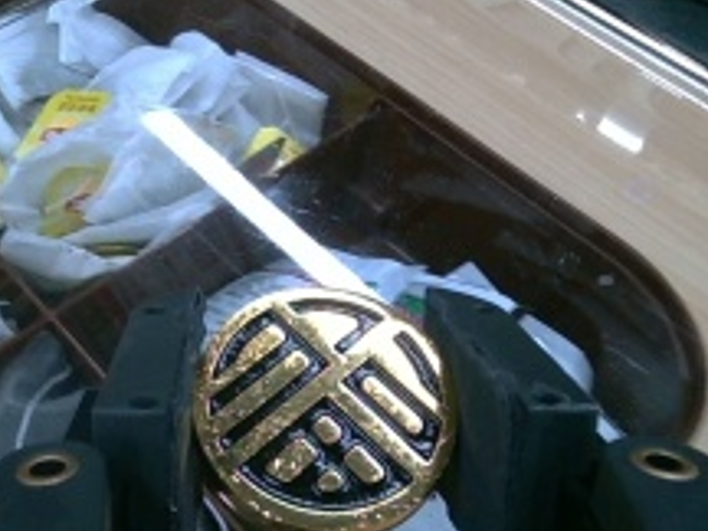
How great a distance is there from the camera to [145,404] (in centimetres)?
7.2

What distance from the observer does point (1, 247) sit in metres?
0.182

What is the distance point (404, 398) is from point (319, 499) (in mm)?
16

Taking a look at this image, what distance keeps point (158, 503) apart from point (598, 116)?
0.314 m

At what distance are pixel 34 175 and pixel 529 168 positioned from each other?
0.203 metres

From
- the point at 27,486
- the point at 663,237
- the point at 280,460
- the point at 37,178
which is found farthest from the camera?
the point at 663,237

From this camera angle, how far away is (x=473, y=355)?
0.086 metres

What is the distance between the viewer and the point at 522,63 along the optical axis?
35.8 cm

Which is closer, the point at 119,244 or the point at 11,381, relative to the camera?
the point at 11,381

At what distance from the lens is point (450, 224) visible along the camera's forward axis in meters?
0.236

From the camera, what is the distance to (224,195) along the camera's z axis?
0.677 feet

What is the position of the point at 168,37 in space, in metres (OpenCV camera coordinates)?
(-0.073, -0.089, 0.276)

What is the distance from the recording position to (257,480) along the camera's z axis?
84mm

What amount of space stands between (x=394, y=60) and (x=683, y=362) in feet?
0.685

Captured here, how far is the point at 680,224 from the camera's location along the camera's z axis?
308 mm

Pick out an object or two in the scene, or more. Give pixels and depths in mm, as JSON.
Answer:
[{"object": "lid", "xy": [578, 113], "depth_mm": 342}, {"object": "round black-and-gold knob", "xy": [322, 411], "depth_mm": 88}]

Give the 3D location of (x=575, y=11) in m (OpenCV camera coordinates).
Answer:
(0.112, -0.131, 0.394)

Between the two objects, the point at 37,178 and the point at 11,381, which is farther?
the point at 37,178
